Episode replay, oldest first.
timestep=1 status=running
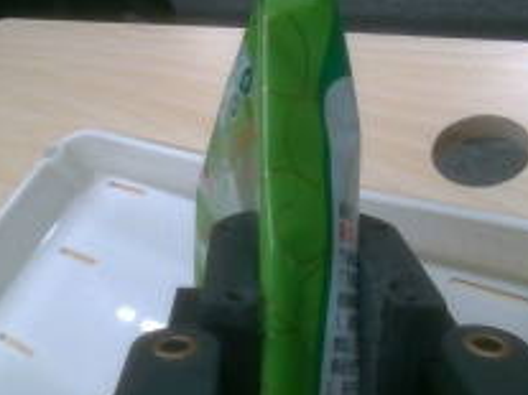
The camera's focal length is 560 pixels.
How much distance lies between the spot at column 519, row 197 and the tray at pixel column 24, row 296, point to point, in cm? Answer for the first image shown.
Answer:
28.5cm.
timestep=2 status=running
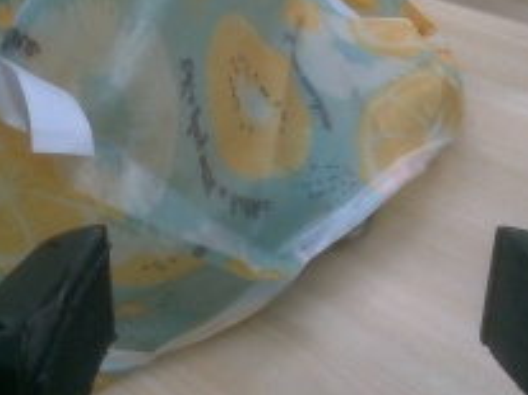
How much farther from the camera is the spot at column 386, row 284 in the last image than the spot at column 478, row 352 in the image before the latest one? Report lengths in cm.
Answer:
11.0cm.
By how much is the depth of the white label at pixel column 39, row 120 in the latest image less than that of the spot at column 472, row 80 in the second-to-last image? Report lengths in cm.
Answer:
22.3cm.
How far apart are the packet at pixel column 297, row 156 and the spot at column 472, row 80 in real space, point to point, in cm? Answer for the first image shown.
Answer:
27.3cm.
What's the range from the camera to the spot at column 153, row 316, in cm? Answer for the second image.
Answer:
16.1cm.
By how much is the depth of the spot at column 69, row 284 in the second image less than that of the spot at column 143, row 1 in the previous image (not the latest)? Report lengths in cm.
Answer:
144.8cm.
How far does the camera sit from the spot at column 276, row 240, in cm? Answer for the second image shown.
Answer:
16.6cm.
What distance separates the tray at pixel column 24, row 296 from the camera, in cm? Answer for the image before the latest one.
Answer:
33.5cm.
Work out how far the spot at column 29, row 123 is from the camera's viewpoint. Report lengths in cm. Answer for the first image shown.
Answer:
45.6cm.
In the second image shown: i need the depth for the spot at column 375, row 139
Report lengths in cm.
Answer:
17.8cm.
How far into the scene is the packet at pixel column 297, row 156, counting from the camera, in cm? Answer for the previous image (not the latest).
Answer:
8.1cm.
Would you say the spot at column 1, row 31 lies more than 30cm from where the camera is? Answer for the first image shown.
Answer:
Yep.
